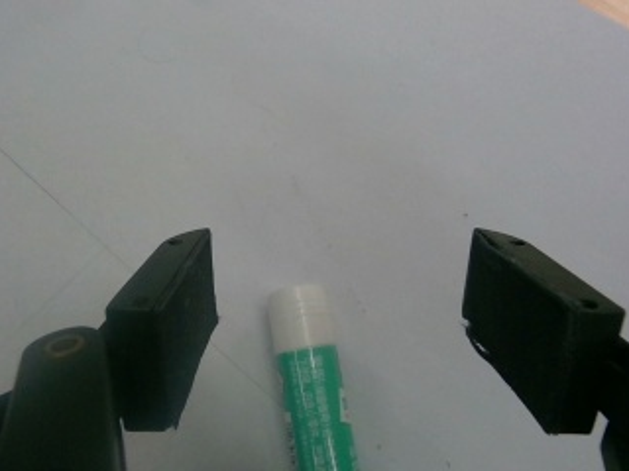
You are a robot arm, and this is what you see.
direct distance the green-and-white glue stick at (309, 391)–the point at (388, 118): 153 millimeters
the point at (382, 232) camera distance: 217 millimeters
the green-and-white glue stick at (309, 391) distance to camera: 165 millimeters
